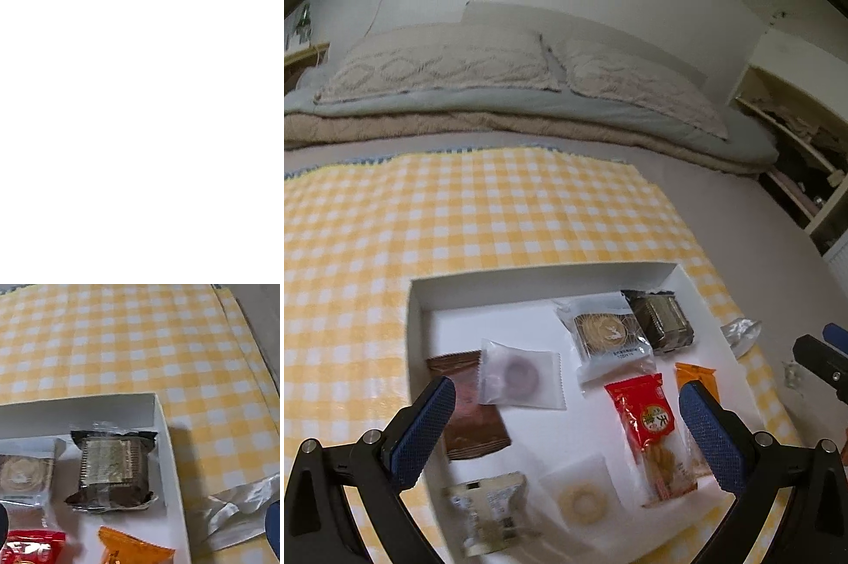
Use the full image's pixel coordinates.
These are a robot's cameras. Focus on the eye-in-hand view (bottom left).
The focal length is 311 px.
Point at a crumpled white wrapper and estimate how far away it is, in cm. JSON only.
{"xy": [252, 499], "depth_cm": 24.6}
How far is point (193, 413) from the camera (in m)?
0.331
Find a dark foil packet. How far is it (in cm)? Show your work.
Position in the image: (113, 472)
Opposite edges: (79, 469), (148, 472)
Apparent size = √((148 − 79)² + (472 − 469)²) = 69 px
Real size ≈ 6.0 cm
Depth = focal length × real size / apparent size = 311 × 6.0 / 69 = 27.0 cm
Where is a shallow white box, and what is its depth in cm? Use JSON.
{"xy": [30, 419], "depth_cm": 30.8}
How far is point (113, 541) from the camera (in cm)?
22.6
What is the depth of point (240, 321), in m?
0.429
